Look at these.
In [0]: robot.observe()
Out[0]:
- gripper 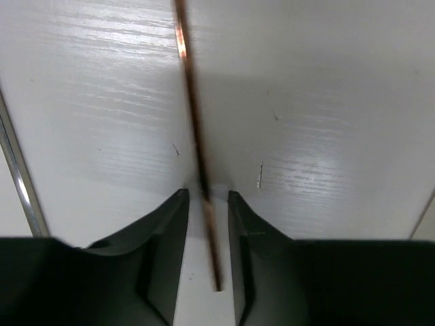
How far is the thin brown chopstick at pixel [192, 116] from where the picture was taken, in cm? It's about 12.8 centimeters away.
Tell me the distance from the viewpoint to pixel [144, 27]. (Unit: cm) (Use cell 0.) About 11.0 centimeters from the camera.
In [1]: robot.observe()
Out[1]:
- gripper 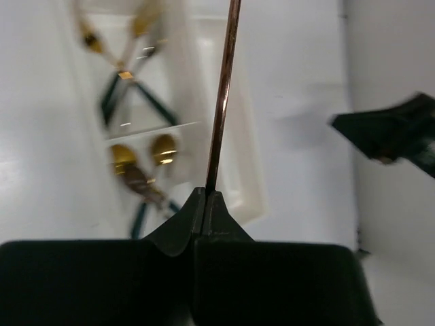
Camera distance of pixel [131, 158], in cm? That's 35.5 centimeters.
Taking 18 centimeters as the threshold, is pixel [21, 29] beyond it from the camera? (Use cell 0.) no
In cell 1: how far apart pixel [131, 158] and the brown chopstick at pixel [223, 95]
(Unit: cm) Around 25.2 centimeters, point to point.
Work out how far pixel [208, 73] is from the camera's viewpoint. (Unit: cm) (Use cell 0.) Pixel [208, 73] sits about 11.8 centimeters away.
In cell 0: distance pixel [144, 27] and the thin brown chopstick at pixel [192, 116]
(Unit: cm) About 4.2 centimeters apart.
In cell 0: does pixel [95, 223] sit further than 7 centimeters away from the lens yes
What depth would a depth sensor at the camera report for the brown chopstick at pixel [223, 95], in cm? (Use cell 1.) Looks like 13.4 centimeters.
